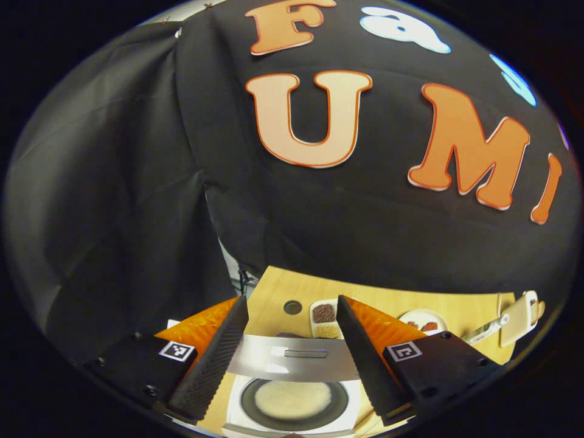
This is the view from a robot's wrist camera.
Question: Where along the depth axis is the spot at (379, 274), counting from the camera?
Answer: Roughly 59.5 cm from the viewpoint.

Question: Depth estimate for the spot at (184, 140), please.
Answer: Somewhere near 58.1 cm.

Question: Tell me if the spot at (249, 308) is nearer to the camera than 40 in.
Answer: Yes.

